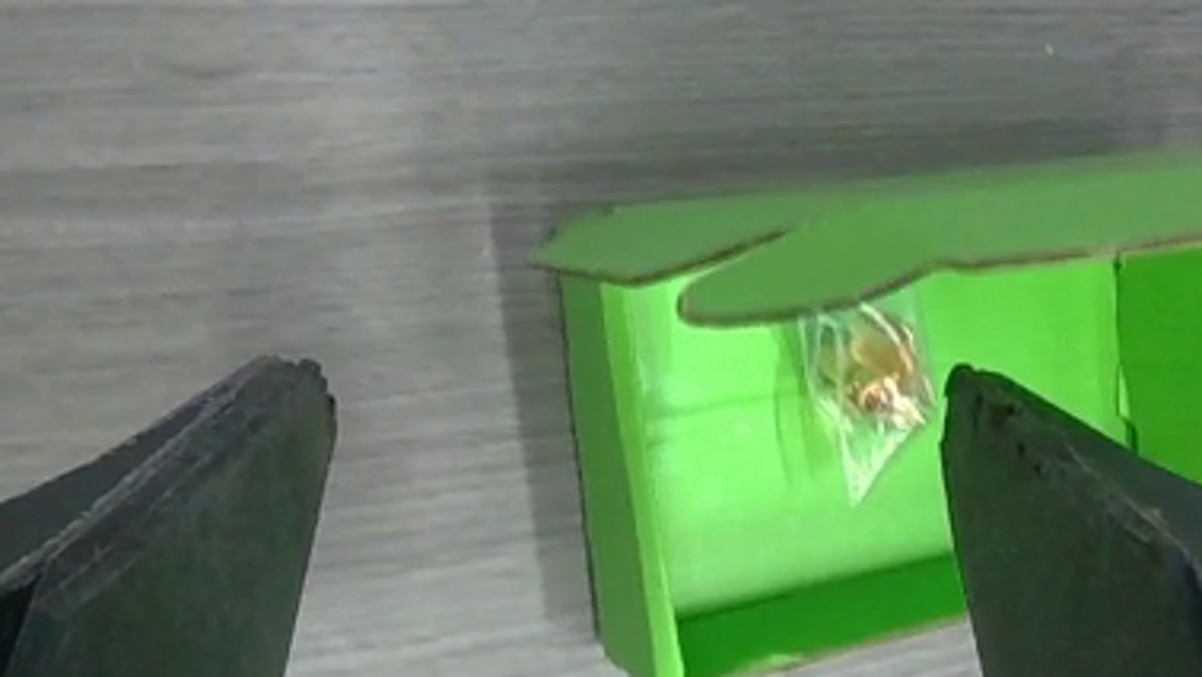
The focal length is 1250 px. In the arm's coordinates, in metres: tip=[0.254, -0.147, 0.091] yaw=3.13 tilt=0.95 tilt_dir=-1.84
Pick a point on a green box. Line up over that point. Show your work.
Green box: at (755, 491)
Going straight down, the gripper lands at: (489, 359)
Gap right in the image ≈ 0.052 m
Gap up in the image ≈ -0.025 m
Image right, in the arm's axes = (cos(yaw), sin(yaw)) = (cos(3.13), sin(3.13)) = (-1.000, 0.012)
Image up, in the arm's axes = (-sin(yaw), cos(yaw)) = (-0.012, -1.000)
Move = gap right × image right + gap up × image up = 0.052 × (-1.000, 0.012) + (-0.025) × (-0.012, -1.000) = (-0.052, 0.026) m
New position = tip + move = (0.254, -0.147) + (-0.052, 0.026) = (0.202, -0.121) m
Distance to move = √((-0.052)² + 0.026²) = 0.058 m
Lined up before moving (within 0.02 m)? 0.058 ≥ 0.02, so no
